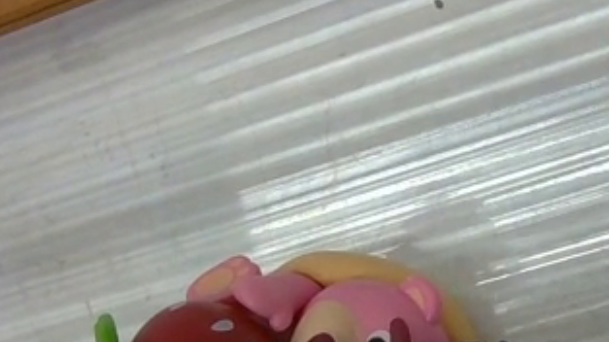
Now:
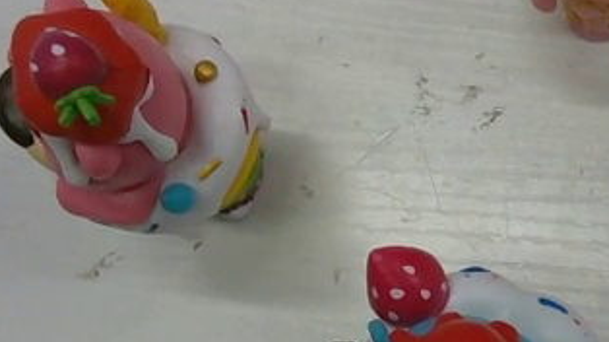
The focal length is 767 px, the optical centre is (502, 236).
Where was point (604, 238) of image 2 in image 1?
out of view
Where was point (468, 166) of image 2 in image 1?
out of view
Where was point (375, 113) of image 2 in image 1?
out of view
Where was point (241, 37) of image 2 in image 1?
out of view
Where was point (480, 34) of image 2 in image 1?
out of view
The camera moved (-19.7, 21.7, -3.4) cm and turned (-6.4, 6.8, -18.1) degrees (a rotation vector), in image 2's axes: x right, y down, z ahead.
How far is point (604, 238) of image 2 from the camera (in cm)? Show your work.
Same point in image 1: out of view, so can't triangulate
Depth ≈ 17.4 cm
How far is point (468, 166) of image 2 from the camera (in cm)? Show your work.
Same point in image 1: out of view, so can't triangulate
Depth ≈ 17.9 cm
